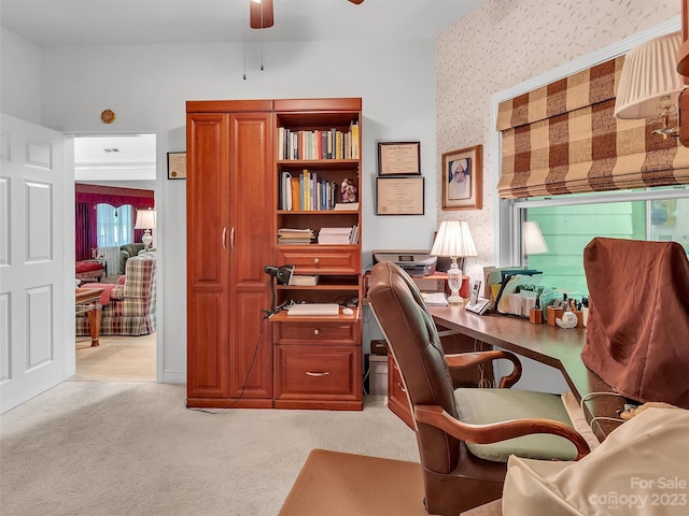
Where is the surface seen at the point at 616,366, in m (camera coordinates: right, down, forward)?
(0.86, 0.34, 1.44)

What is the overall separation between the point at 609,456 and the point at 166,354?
3.72 metres

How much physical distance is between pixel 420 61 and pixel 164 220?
2.36 metres

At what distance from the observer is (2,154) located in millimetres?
3049

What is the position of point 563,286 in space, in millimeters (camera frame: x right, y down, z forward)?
(1255, 163, 2592)

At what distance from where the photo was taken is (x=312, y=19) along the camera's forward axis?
3199mm

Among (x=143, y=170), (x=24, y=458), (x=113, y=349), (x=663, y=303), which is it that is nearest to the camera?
(x=663, y=303)

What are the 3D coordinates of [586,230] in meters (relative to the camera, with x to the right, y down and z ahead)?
(1.32, -0.15, 2.46)

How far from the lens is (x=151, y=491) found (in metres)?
2.13

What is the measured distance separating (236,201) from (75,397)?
191 centimetres

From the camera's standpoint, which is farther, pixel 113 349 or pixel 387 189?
pixel 113 349

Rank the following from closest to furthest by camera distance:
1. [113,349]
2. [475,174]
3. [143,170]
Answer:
[475,174] → [113,349] → [143,170]

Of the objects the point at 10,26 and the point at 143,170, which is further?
the point at 143,170

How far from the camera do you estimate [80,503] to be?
204cm

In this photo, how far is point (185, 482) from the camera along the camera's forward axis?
2217mm

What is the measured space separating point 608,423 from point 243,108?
9.13 ft

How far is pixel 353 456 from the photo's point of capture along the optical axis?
7.68 feet

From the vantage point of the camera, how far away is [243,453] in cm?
250

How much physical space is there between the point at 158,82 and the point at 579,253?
129 inches

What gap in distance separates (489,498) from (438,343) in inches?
20.5

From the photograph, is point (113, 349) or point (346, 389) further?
point (113, 349)

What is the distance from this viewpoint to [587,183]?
2.22 meters

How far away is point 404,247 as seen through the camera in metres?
3.53
